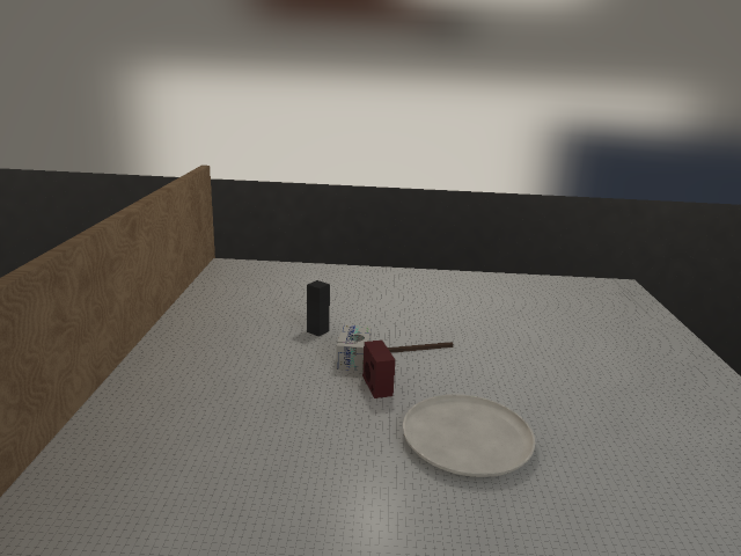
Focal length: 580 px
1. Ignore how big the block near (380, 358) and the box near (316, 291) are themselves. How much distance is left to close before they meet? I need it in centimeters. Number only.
15.9
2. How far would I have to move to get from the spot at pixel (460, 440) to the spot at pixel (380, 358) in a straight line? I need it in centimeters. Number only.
17.0
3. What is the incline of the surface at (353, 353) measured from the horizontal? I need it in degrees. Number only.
90
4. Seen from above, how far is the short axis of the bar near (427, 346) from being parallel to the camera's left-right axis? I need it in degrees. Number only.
74
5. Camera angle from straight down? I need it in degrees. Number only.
69
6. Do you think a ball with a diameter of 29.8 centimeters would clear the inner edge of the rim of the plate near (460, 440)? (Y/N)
N
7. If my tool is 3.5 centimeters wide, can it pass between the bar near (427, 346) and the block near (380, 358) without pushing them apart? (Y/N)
Y
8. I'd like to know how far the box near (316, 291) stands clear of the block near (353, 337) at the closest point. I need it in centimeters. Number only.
5.6
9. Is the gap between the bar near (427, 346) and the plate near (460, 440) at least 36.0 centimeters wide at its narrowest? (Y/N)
N
